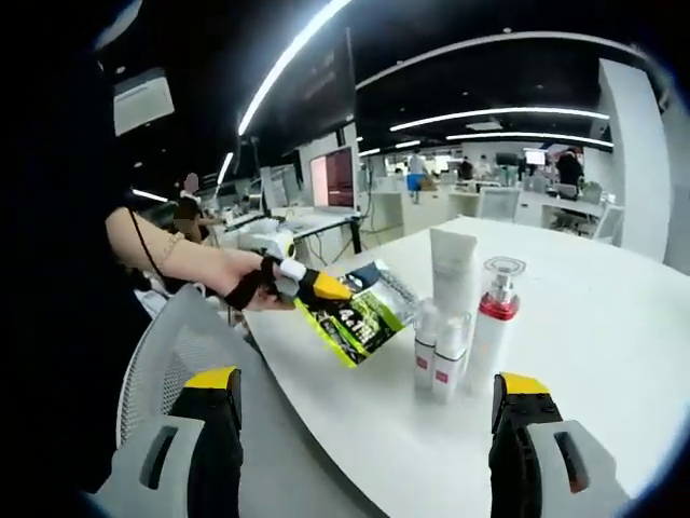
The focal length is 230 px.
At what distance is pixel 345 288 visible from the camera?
0.957 ft

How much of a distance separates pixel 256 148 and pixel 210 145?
3318 millimetres

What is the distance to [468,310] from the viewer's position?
21.5cm

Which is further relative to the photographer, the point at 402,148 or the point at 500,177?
the point at 402,148

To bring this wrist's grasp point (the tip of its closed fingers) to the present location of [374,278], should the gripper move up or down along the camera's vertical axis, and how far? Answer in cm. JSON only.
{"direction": "up", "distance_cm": 4.0}

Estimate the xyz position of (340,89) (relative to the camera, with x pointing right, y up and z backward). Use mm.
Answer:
(-53, 523, -509)

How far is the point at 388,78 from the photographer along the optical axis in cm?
269.9

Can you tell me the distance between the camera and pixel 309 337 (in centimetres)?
39.0

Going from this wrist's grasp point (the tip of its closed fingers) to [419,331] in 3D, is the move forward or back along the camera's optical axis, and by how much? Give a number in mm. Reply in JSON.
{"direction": "forward", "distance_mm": 94}

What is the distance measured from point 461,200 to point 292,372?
8.579 ft

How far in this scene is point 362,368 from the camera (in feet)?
1.00

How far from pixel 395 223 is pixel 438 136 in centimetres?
298.4

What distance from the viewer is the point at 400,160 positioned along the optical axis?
4991mm

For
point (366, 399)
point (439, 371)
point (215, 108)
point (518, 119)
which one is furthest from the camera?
point (518, 119)

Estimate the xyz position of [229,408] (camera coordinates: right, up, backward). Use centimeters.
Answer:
(-5.1, -5.5, -6.5)

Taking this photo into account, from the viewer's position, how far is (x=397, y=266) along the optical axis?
0.64m

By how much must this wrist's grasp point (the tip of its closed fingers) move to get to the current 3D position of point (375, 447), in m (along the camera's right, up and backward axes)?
(0.007, -0.135, -0.057)

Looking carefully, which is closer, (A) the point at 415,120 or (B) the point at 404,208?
(B) the point at 404,208

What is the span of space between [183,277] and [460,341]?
35.9 centimetres

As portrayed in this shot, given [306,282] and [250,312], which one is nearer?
[306,282]

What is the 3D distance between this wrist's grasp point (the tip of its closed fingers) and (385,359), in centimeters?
20.6

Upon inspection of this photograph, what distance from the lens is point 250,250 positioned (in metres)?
0.32

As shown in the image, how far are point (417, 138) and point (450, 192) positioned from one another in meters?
3.30

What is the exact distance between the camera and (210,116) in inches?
92.87

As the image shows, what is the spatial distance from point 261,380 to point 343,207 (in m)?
0.65

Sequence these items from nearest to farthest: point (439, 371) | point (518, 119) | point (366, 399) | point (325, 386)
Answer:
point (439, 371) → point (366, 399) → point (325, 386) → point (518, 119)

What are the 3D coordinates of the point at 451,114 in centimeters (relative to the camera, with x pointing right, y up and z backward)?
(204.3, 337.1, -385.3)
